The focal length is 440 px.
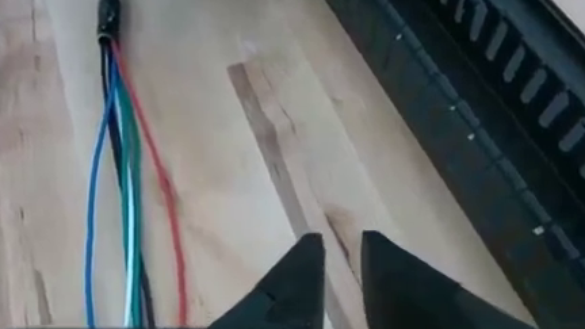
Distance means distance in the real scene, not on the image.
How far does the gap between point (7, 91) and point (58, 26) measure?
0.165 ft

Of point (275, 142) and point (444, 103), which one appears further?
point (275, 142)

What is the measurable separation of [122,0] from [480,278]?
0.25 m

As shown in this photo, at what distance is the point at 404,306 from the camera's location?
0.240 feet

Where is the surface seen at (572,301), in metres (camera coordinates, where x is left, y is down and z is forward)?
(-0.096, 0.047, 0.147)

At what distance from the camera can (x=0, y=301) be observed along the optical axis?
7.97 inches

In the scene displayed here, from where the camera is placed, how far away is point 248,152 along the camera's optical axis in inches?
8.74

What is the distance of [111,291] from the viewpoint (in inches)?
7.83

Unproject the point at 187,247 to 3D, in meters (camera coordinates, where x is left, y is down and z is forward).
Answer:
(0.049, 0.038, 0.204)

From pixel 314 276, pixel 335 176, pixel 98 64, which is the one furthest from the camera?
pixel 98 64

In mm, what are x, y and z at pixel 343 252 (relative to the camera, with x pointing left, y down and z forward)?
(-23, 40, 197)

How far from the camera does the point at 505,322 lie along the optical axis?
0.06 metres

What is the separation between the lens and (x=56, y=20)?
0.27 metres

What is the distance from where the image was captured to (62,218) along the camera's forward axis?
8.52 inches

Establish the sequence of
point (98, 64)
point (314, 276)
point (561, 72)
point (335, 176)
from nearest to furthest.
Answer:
point (314, 276), point (561, 72), point (335, 176), point (98, 64)

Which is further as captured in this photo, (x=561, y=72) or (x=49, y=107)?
(x=49, y=107)

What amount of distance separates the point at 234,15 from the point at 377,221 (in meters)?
0.15

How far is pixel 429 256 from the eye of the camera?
0.631ft

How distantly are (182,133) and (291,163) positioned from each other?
0.199 feet

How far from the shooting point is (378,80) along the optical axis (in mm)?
231

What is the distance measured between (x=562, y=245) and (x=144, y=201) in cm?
17.8

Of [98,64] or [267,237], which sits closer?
[267,237]

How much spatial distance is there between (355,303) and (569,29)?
183mm
